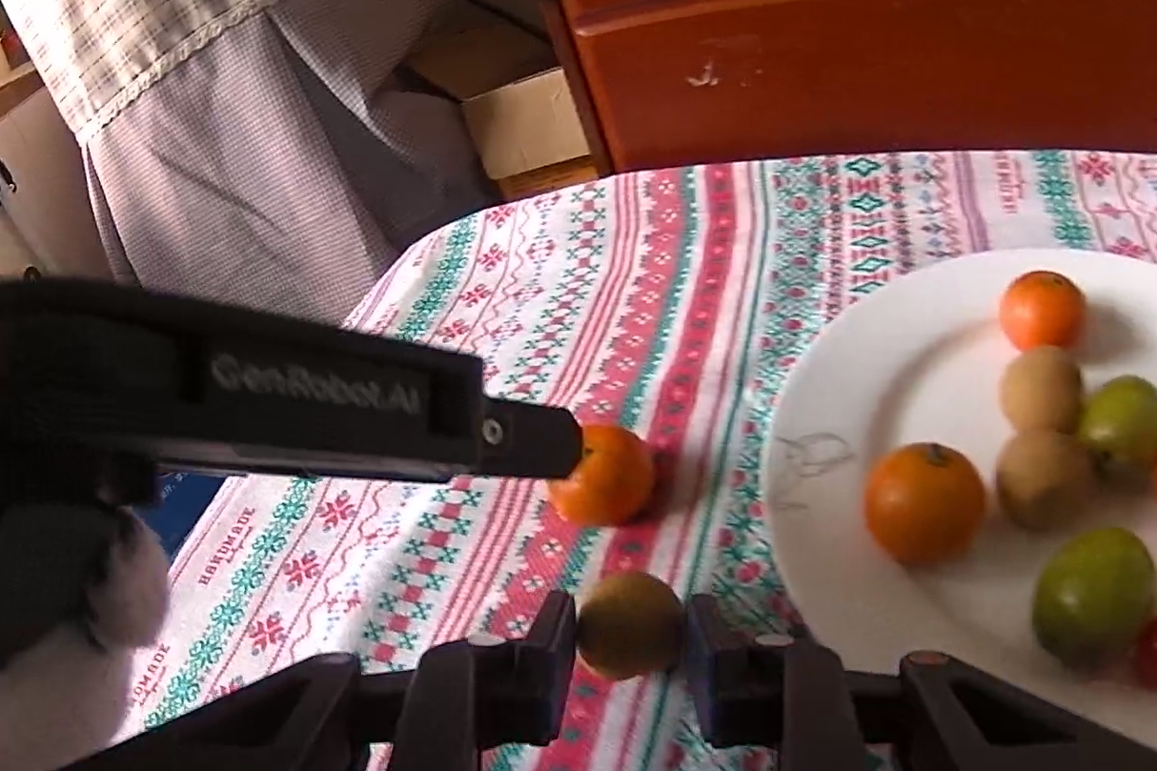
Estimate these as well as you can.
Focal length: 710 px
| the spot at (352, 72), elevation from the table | 11.1 cm. |
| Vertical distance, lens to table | 16.1 cm. |
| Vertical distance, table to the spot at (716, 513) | 0.0 cm. |
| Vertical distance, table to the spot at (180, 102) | 15.7 cm. |
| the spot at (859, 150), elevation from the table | 1.9 cm. |
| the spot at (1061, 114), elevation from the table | 3.6 cm. |
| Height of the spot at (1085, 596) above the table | 2.8 cm. |
